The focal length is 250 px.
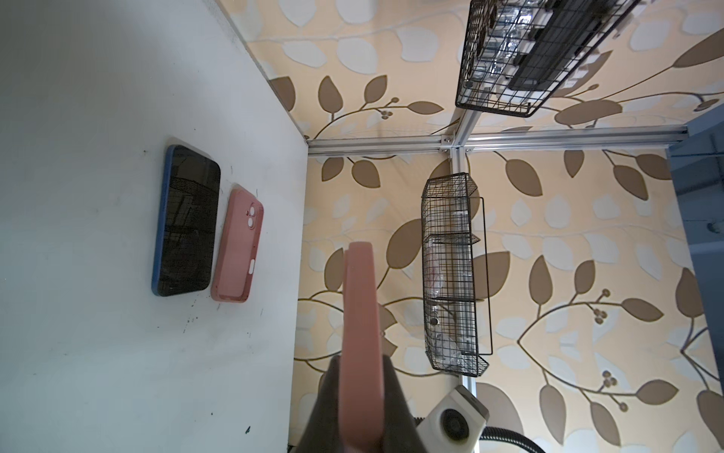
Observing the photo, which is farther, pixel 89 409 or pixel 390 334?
pixel 390 334

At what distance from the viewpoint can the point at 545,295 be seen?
609mm

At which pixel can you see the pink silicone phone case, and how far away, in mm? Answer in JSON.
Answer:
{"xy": [360, 333], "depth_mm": 75}

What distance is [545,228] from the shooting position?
0.64 meters

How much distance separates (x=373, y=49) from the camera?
43.8 centimetres

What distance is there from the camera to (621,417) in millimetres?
547

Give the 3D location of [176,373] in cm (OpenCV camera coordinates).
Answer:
(-20.0, 14.8, 27.2)

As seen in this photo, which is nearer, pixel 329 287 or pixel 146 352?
pixel 146 352

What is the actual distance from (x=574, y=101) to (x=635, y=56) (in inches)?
4.52

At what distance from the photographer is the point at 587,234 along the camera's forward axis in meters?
0.63

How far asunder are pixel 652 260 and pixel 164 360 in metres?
0.96

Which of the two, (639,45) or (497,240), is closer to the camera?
(639,45)

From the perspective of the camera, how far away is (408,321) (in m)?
0.64

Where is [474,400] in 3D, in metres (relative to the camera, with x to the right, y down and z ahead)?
(0.092, 0.132, 0.204)

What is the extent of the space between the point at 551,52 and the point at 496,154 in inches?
19.48

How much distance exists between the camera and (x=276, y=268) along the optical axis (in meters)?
0.51

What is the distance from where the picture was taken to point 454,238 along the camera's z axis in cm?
62.7

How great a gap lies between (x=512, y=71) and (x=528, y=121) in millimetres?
457
